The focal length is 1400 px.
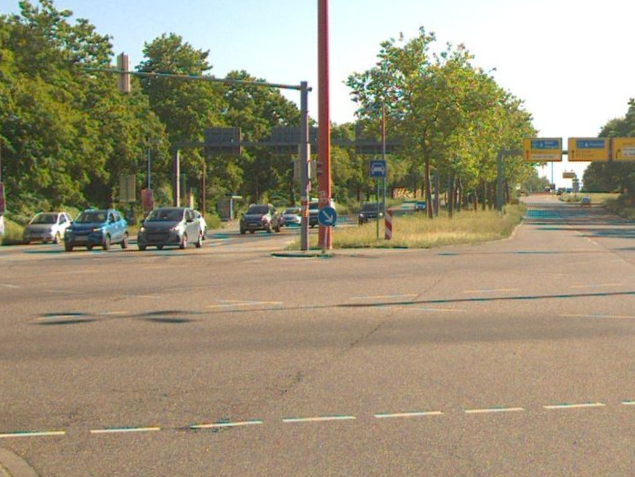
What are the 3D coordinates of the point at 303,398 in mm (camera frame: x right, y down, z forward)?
(-103, 1255, 11742)

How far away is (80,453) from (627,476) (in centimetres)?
355

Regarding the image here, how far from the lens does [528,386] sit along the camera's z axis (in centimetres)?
1219

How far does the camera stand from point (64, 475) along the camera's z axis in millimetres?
8748

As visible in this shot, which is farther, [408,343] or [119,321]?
[119,321]

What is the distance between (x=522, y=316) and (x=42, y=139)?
61404mm

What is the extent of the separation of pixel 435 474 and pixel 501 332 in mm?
8899

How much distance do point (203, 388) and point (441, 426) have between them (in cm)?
295

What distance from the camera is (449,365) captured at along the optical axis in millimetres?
13730

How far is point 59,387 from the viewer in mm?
12776

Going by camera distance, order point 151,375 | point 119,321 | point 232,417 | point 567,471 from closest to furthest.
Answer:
1. point 567,471
2. point 232,417
3. point 151,375
4. point 119,321

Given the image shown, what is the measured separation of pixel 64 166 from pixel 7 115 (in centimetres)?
1180

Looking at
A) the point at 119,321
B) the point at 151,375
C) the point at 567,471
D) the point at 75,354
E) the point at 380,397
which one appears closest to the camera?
the point at 567,471

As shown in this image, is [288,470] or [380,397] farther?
[380,397]

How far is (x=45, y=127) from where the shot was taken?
3099 inches

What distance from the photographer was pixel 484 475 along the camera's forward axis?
841cm

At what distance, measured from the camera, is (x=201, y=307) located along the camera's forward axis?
71.2 ft

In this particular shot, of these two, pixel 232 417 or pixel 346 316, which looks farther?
pixel 346 316

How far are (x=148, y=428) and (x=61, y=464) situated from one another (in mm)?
1492

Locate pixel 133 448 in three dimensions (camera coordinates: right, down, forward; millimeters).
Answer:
(-1203, 1332, 9658)

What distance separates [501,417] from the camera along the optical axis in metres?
10.6

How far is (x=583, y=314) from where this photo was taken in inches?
782

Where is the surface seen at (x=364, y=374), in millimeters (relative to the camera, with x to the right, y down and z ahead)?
(445, 1209, 13184)
